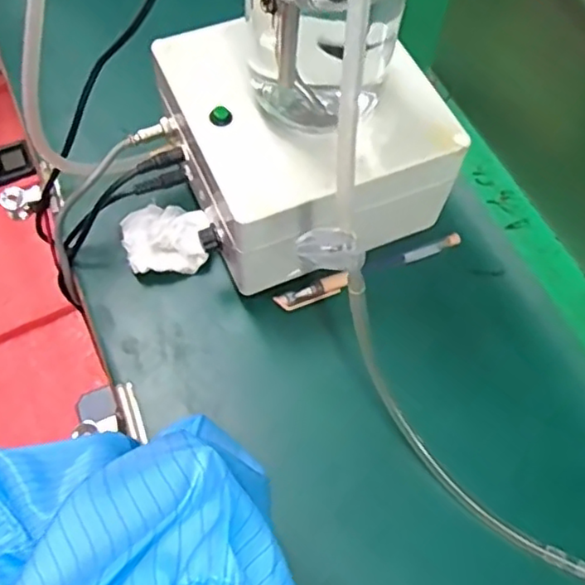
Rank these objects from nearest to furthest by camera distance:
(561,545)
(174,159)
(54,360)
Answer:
(561,545) → (174,159) → (54,360)

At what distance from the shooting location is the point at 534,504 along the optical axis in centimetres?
38.5

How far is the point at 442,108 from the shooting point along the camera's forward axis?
0.39m

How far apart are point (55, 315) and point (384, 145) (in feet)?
1.52

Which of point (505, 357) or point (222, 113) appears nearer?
point (222, 113)

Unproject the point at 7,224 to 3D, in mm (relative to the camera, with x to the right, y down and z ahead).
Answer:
(-340, -80, 737)

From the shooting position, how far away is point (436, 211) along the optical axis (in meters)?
0.45

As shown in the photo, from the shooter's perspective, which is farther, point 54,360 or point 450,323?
point 54,360

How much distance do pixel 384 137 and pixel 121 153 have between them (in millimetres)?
184

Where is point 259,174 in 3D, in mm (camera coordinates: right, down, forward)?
(-20, -71, 371)

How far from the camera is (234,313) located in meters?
0.44

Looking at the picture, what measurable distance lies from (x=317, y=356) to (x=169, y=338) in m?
0.10

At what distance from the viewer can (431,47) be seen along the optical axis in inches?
19.93

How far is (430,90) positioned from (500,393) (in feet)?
0.68

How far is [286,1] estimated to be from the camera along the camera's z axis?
320 millimetres

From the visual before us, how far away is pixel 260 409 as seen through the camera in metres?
0.41

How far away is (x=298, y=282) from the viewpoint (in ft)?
1.45

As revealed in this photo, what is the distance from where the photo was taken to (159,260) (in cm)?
44.3

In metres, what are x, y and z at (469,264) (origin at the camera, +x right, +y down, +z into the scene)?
(0.132, -0.021, 0.463)

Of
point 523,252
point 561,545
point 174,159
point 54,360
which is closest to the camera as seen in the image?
point 561,545

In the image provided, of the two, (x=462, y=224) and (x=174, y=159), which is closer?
(x=174, y=159)

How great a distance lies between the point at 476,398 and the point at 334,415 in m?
0.10

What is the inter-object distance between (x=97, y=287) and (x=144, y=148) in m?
0.11
